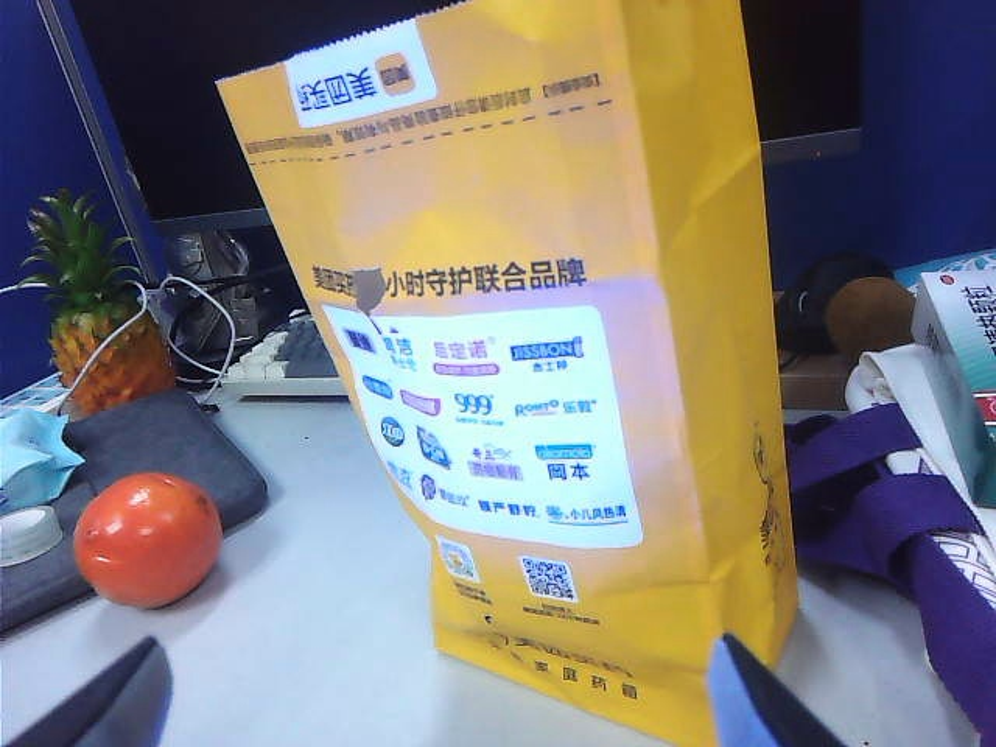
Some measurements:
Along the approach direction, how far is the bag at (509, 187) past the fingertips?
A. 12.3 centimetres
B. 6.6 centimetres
A
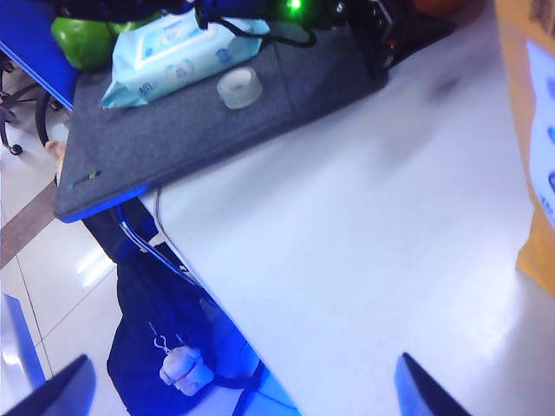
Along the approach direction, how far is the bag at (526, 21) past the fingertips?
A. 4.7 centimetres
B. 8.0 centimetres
A
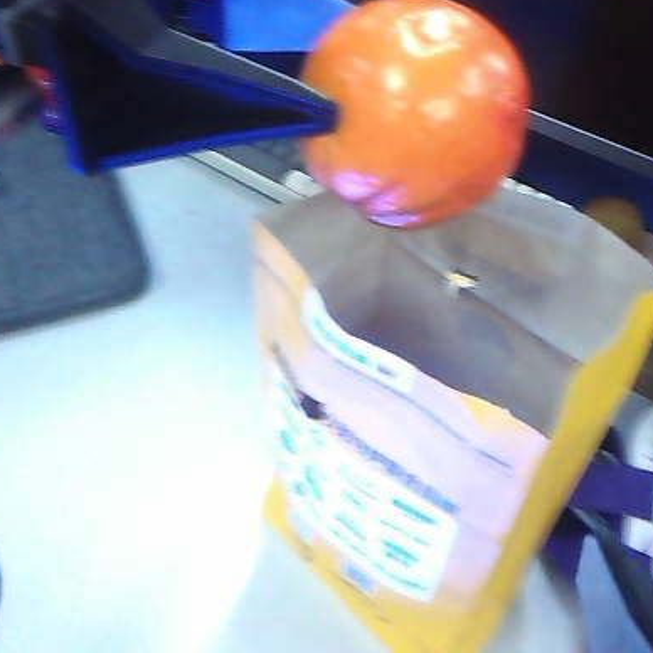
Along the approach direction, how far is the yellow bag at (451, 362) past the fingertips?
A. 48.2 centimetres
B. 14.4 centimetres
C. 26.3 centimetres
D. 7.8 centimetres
C
